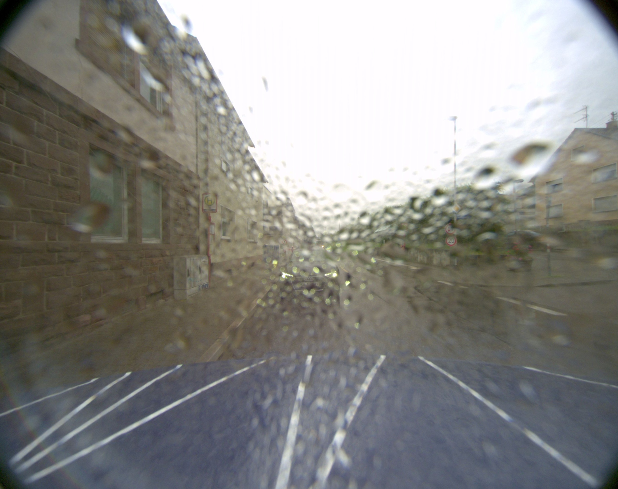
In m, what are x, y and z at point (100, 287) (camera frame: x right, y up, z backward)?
(-3.55, -0.68, -3.68)

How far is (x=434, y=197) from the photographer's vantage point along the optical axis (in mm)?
17492

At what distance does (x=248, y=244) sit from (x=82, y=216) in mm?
9245

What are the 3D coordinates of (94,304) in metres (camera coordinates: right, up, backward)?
(-3.56, -0.94, -3.59)

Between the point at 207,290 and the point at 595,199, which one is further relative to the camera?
the point at 595,199

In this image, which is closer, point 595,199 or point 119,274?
point 119,274

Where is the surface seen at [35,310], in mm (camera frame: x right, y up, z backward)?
(-3554, -816, -2804)

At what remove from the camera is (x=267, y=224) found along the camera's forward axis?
3346cm

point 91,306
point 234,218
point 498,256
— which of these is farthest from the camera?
point 498,256

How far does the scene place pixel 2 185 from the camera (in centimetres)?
253

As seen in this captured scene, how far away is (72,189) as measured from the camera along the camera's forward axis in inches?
131

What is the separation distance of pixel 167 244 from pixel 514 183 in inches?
654

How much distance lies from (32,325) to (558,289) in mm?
12053

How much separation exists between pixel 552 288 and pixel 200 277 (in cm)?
1100

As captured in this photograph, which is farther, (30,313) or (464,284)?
(464,284)

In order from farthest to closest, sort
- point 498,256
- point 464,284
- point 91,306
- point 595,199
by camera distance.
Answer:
1. point 595,199
2. point 498,256
3. point 464,284
4. point 91,306

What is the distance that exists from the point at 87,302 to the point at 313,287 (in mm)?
4357

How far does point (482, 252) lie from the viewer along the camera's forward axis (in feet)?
40.0

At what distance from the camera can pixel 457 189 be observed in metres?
13.5

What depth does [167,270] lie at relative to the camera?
5454mm

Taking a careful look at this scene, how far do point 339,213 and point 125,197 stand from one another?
45985mm

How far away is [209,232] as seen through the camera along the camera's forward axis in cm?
692

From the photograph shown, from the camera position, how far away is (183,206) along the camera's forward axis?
20.4 ft
